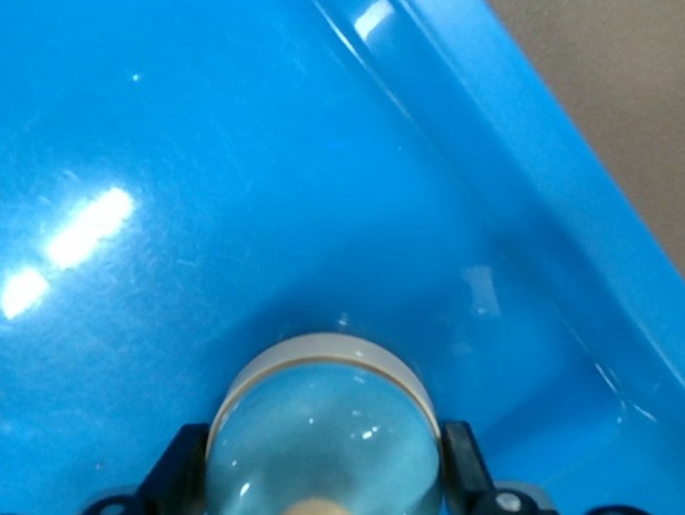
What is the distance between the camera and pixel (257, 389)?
Roughly 5.3in.

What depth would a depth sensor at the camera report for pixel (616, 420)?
It's 5.9in away.

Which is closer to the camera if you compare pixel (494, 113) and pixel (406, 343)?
Going with pixel (494, 113).

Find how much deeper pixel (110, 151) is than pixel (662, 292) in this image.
Depth difference is 1.1in.

